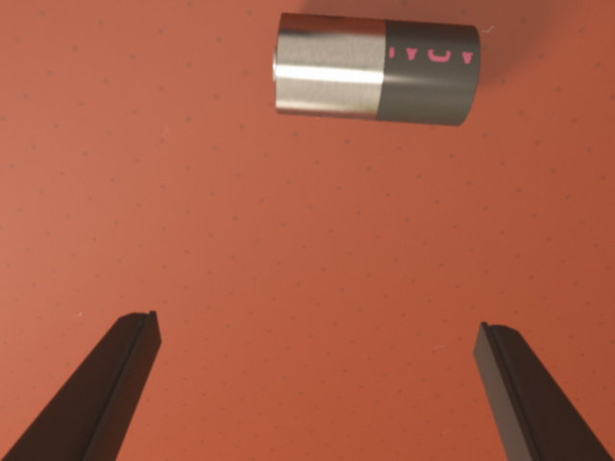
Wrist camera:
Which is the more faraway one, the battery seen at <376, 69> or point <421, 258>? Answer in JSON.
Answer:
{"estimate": "point <421, 258>"}
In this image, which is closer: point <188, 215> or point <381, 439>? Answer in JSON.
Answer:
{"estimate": "point <188, 215>"}
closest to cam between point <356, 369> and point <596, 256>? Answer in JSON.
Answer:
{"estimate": "point <596, 256>"}
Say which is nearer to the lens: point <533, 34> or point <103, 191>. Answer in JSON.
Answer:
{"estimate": "point <533, 34>"}
